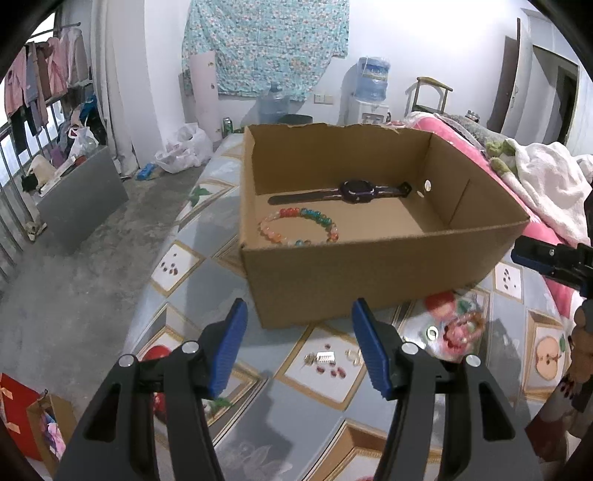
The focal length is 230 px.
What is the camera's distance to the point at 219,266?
23.5 centimetres

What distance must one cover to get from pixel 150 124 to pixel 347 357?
5.347ft

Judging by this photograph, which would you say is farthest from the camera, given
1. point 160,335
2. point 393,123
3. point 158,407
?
point 393,123

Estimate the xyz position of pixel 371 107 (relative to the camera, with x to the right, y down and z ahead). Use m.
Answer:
(0.563, -1.064, 1.403)

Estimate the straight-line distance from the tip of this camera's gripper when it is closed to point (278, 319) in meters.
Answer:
0.052

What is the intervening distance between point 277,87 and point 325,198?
1.657m

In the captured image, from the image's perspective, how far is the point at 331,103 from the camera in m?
1.574

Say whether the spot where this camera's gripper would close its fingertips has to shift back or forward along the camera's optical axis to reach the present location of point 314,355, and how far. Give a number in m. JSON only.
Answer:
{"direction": "forward", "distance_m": 0.047}

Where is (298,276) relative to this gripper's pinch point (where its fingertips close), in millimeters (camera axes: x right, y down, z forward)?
(1, -19, 1)

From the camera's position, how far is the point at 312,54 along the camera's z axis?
49.14 inches

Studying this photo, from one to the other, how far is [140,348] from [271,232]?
19.5cm

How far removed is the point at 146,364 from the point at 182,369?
0.019m

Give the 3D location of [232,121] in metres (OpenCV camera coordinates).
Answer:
(-0.522, -1.047, 1.611)

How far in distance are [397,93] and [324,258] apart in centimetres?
202.0

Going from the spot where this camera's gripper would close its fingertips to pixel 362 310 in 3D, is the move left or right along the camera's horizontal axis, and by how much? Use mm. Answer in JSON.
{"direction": "right", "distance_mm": 31}

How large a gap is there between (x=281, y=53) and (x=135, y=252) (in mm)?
1650

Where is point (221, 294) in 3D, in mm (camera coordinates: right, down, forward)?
(-74, 45, 213)

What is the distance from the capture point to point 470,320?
0.189 meters

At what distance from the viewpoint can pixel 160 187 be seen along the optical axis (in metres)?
1.140

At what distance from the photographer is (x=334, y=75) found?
1.387m

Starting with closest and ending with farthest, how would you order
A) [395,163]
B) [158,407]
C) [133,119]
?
1. [158,407]
2. [395,163]
3. [133,119]

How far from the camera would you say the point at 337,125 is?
0.855ft

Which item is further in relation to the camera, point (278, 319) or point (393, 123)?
point (393, 123)

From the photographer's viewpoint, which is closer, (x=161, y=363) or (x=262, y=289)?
(x=161, y=363)

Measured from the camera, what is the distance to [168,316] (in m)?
0.193

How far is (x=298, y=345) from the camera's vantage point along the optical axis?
0.183m

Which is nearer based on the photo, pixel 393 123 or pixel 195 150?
pixel 393 123
